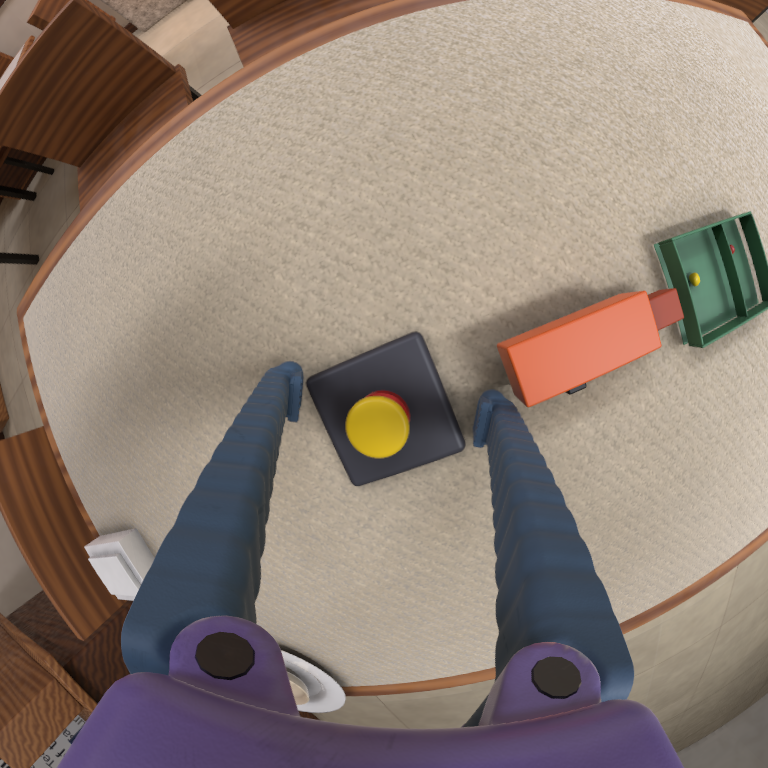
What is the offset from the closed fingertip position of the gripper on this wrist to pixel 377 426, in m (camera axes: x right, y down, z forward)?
(-0.010, 0.018, -0.031)

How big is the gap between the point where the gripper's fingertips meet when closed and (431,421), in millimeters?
42

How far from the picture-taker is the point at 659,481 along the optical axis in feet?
0.946

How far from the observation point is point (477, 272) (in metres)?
0.286

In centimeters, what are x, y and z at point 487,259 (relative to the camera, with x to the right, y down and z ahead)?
(9.2, -11.1, 28.3)

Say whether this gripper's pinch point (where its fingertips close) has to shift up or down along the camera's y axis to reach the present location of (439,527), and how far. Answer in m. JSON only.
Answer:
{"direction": "down", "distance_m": 0.134}

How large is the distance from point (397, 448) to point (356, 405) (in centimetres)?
4.8

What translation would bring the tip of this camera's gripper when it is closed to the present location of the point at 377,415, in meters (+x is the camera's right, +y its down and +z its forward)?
(-0.010, 0.009, -0.033)

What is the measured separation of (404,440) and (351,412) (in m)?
0.048

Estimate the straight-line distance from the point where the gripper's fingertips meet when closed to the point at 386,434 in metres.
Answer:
0.040

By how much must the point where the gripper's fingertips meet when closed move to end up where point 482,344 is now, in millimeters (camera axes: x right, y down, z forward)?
(83, -51, -6)

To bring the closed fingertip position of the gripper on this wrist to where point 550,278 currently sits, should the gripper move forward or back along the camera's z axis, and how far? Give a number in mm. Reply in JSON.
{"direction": "back", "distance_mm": 26}

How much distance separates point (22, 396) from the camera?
150.5 centimetres

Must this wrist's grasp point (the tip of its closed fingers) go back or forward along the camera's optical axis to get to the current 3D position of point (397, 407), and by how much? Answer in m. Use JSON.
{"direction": "back", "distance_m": 0.035}

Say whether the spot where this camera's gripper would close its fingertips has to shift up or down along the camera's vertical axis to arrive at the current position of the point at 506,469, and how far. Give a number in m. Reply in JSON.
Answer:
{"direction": "down", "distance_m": 0.023}

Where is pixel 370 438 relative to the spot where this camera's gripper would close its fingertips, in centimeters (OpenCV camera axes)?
(-1.6, 2.8, -2.9)

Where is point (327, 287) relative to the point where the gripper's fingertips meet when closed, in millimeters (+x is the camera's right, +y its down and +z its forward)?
(-58, -106, 6)

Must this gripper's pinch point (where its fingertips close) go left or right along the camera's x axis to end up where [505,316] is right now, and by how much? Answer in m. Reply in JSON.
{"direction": "right", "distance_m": 0.103}

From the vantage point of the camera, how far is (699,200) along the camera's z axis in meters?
0.226

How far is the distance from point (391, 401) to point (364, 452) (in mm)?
48
